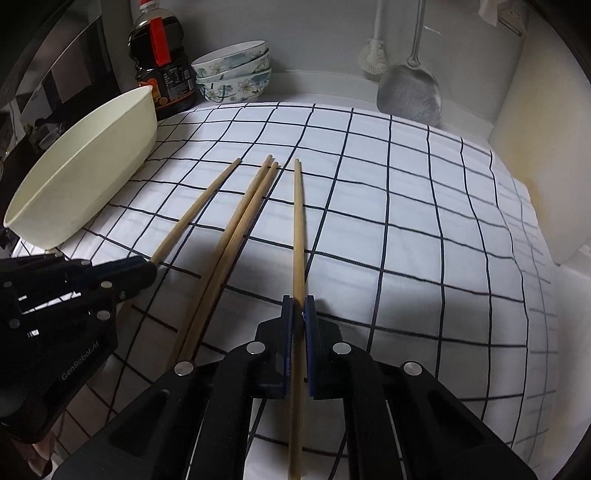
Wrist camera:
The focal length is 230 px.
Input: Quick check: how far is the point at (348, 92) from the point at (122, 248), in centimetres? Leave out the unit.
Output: 38.2
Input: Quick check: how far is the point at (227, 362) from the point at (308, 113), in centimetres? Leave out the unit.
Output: 26.3
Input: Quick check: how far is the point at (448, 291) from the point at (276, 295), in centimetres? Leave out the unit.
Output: 11.6
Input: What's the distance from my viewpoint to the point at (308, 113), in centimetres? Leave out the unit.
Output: 23.3
